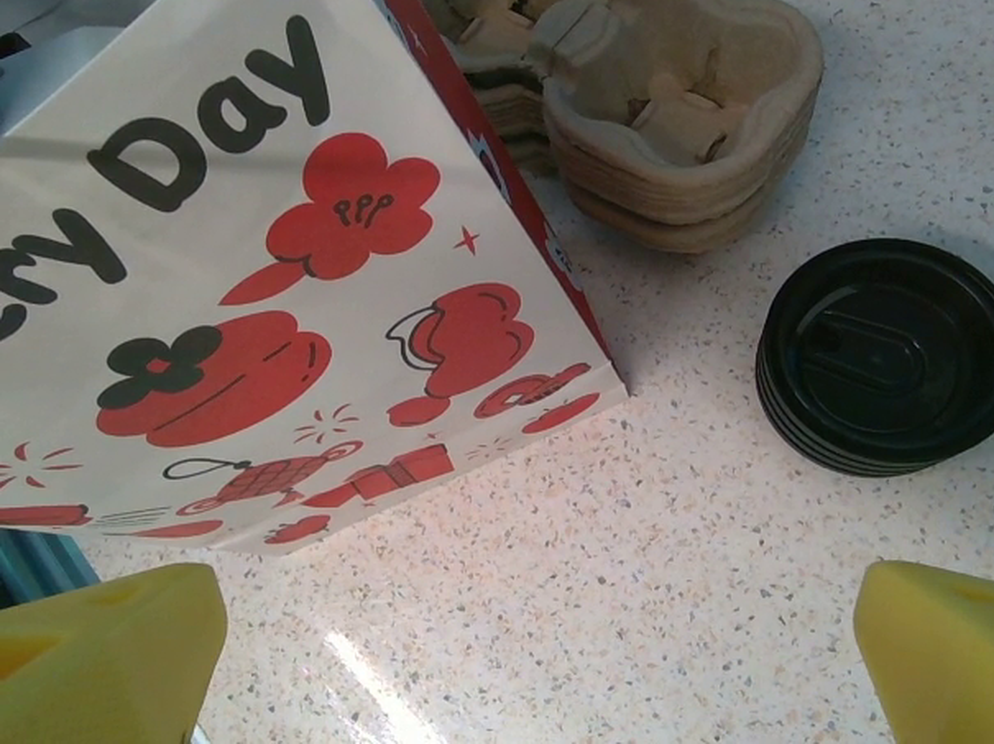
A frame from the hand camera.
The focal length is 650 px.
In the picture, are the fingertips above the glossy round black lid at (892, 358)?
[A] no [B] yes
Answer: A
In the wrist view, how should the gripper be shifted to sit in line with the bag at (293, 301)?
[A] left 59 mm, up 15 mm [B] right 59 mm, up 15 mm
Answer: A
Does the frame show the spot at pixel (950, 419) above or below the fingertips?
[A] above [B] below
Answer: A
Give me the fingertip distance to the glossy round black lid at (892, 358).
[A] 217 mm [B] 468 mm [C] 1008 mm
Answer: A
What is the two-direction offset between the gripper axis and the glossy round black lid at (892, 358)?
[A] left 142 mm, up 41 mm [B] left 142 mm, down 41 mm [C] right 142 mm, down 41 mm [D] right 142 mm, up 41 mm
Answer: C
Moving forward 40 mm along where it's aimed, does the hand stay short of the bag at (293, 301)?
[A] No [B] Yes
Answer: B
